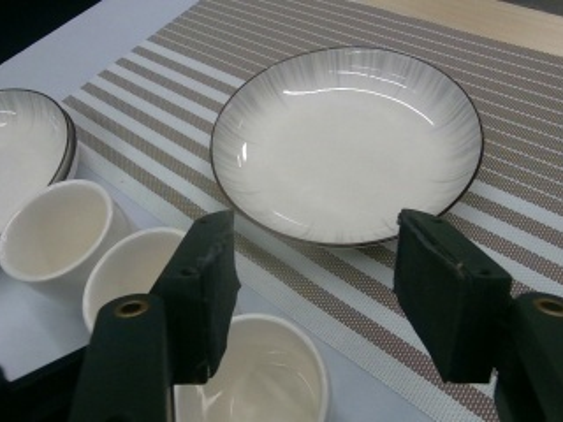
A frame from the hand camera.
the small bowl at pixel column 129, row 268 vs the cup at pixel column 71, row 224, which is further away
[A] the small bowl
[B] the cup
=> [B] the cup
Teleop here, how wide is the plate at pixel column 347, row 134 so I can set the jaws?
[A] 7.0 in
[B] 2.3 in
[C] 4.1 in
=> [A] 7.0 in
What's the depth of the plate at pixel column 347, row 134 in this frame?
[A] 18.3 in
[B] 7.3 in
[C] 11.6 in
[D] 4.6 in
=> [C] 11.6 in
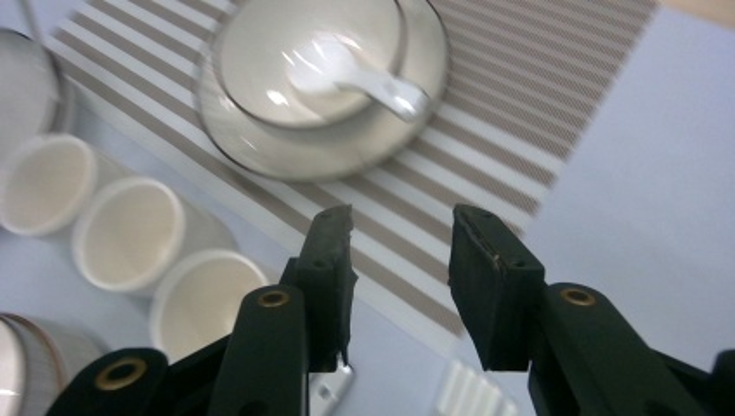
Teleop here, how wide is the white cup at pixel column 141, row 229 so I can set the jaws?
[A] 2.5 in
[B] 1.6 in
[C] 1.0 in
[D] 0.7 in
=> [A] 2.5 in
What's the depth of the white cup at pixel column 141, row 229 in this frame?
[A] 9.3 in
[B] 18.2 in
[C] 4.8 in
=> [A] 9.3 in
